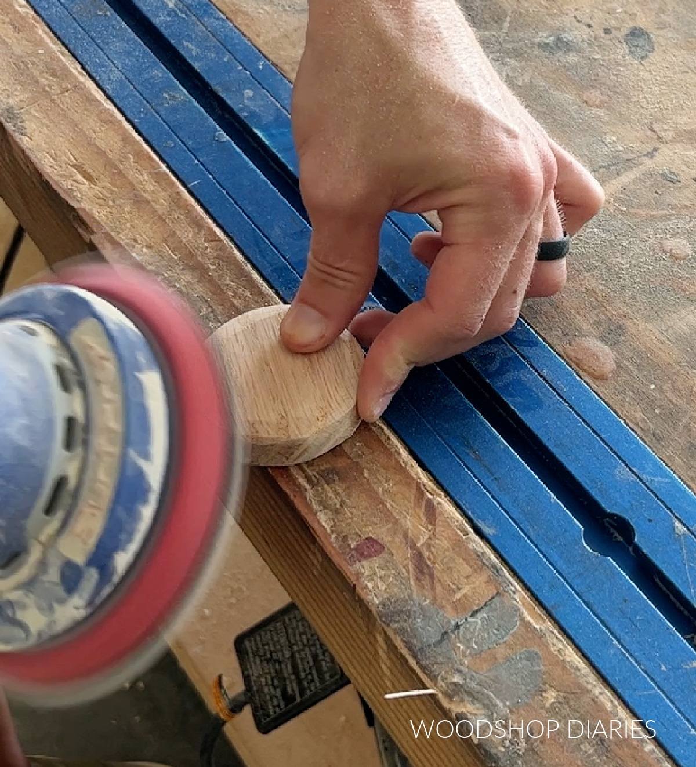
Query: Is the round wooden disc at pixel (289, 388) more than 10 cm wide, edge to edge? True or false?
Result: false
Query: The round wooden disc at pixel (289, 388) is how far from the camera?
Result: 369 mm or so.
